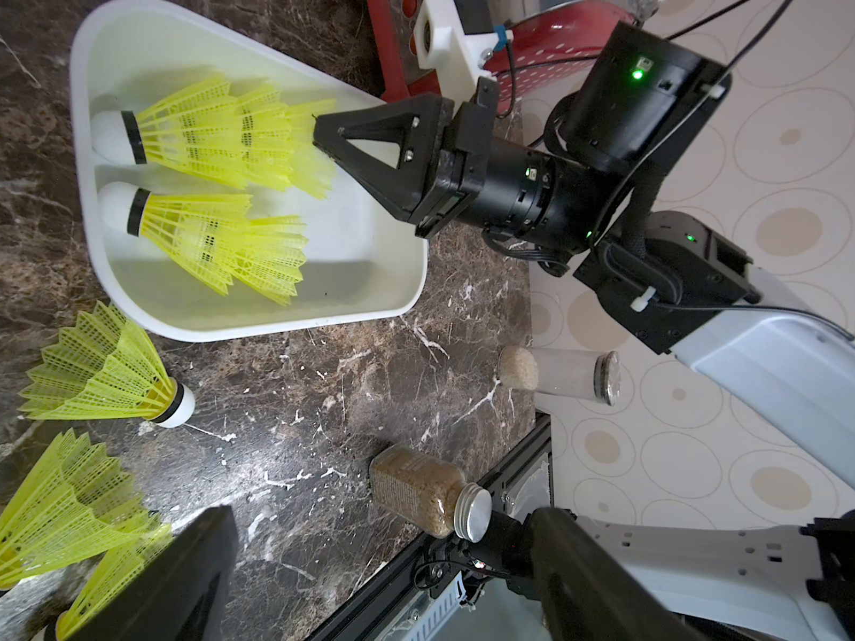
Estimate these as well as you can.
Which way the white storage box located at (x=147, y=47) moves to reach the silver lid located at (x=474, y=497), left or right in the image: right.
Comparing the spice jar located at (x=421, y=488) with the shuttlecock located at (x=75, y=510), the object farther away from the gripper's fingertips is the spice jar.
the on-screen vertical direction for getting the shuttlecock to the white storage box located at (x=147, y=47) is up
